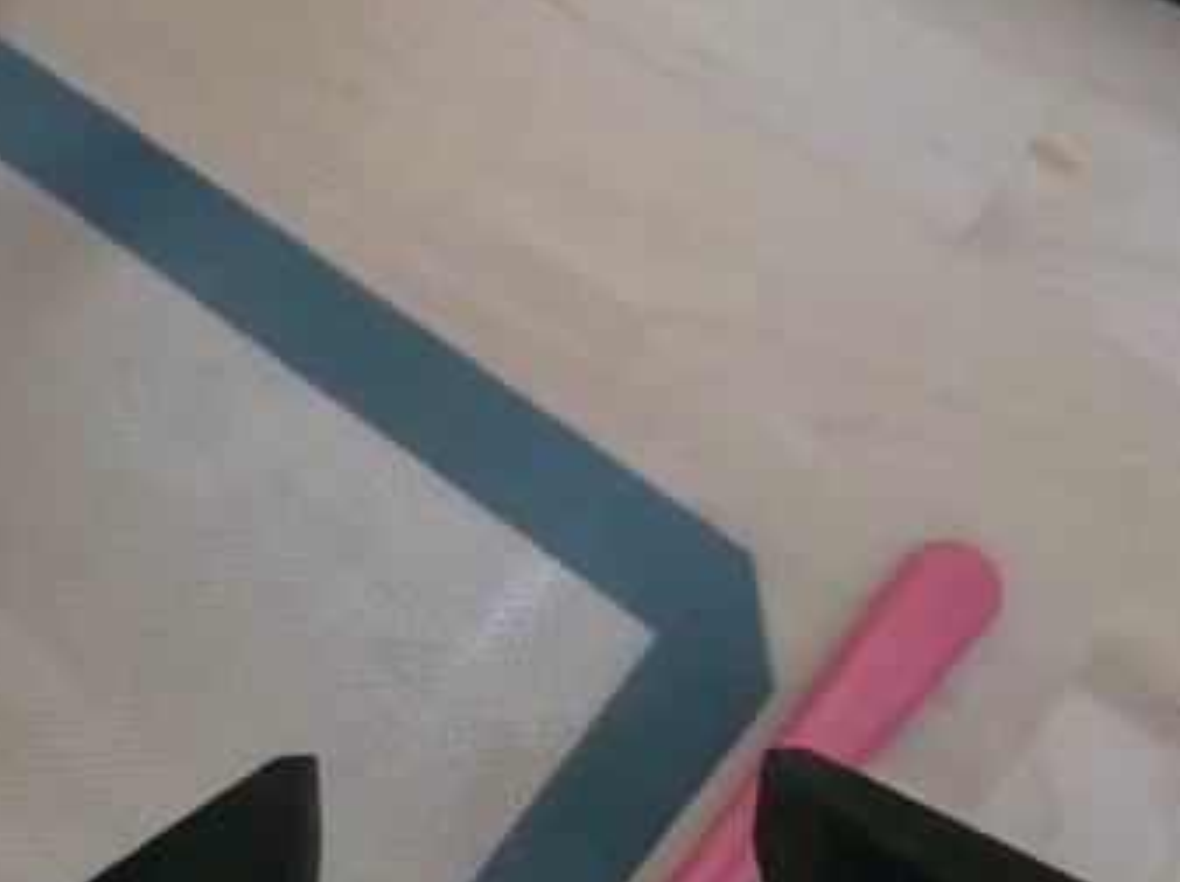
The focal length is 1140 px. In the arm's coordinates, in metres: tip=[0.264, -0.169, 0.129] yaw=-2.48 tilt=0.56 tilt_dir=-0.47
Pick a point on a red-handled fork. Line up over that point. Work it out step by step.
Red-handled fork: at (894, 659)
Going straight down, the gripper lands at: (639, 780)
Gap right in the image ~ 0.050 m
Gap up in the image ~ 0.023 m
Image right, in the arm's axes = (cos(yaw), sin(yaw)) = (cos(-2.48), sin(-2.48)) = (-0.789, -0.614)
Image up, in the arm's axes = (-sin(yaw), cos(yaw)) = (0.614, -0.789)
Move = gap right * image right + gap up * image up = 0.050 * (-0.789, -0.614) + 0.023 * (0.614, -0.789) = (-0.025, -0.049) m
New position = tip + move = (0.264, -0.169) + (-0.025, -0.049) = (0.239, -0.218) m
Length of the move = sqrt((-0.025)**2 + (-0.049)**2) = 0.055 m
Lined up to begin with (within 0.02 m)? 0.055 >= 0.02, so no
